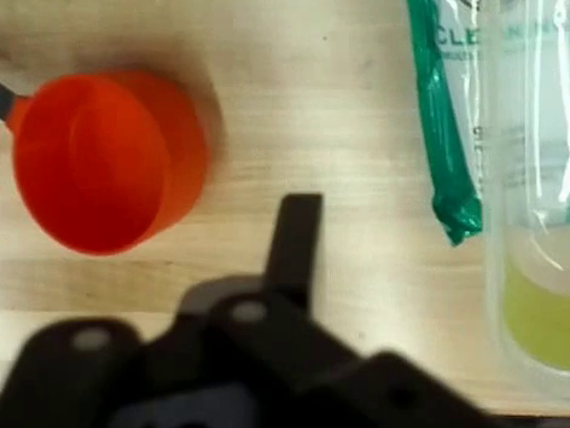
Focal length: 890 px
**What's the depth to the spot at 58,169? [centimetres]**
about 38.6cm

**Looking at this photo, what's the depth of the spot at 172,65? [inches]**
about 15.2in

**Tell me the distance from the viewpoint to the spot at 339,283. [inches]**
about 16.0in

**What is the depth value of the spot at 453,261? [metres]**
about 0.392m

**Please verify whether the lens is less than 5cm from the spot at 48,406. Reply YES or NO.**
NO

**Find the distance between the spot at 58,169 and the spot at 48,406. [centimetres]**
about 29.4cm

